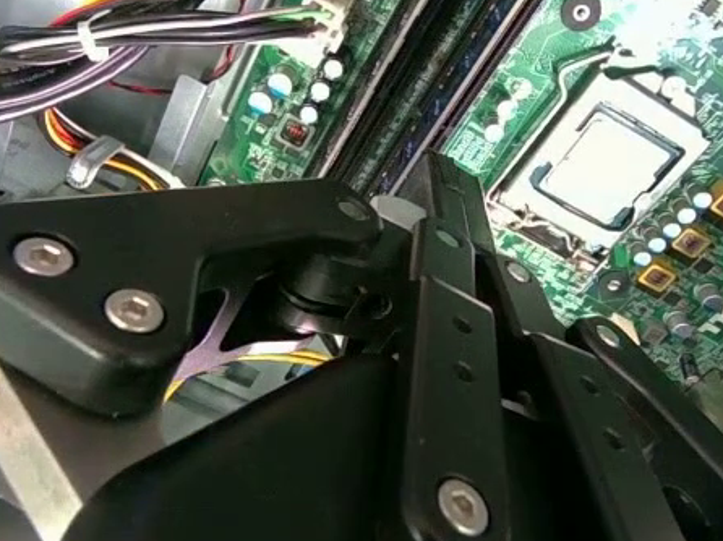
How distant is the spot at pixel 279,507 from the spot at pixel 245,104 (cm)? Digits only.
17.7
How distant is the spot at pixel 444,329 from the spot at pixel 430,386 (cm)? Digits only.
1.4
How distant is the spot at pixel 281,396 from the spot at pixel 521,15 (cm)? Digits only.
15.0
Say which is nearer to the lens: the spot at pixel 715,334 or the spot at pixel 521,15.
spot at pixel 521,15
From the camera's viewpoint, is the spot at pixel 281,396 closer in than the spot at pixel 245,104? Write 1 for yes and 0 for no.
1
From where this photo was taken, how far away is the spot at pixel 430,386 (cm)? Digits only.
7.9
